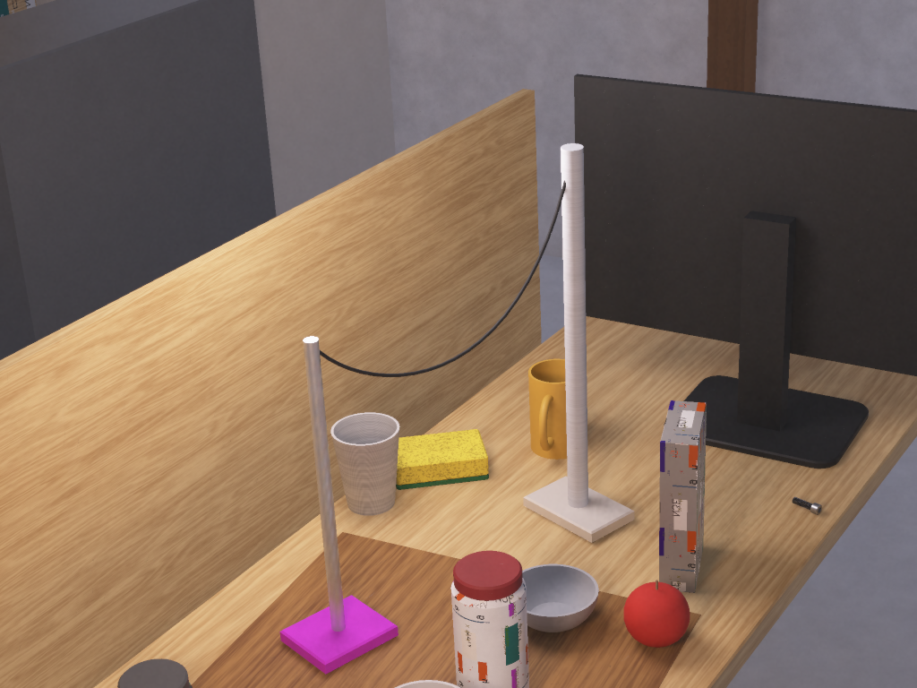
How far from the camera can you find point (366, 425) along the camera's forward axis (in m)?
1.842

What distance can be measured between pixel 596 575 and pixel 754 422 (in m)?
0.367

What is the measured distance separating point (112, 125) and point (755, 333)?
4.372 feet

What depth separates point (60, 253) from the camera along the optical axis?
8.883 ft

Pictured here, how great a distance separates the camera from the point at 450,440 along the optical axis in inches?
75.12

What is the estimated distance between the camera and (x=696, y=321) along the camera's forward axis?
77.22 inches

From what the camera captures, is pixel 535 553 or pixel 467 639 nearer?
pixel 467 639

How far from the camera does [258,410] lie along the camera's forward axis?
1.953 m

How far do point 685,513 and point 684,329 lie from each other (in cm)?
41.1

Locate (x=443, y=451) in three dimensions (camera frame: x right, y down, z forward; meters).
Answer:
(-0.018, 0.128, 1.883)

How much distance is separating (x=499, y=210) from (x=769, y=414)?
59.9 cm

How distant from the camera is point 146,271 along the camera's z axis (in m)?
2.898

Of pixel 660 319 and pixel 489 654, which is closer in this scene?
pixel 489 654

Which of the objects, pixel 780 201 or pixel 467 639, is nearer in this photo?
pixel 467 639

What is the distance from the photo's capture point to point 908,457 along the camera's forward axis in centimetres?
323.6

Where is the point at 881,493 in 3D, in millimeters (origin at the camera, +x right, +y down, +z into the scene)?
(831, 293, 3116)

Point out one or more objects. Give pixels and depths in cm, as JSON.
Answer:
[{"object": "cup", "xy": [367, 460], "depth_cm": 178.1}, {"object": "mug", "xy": [548, 408], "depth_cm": 186.5}]

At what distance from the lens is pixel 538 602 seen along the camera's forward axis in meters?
1.640
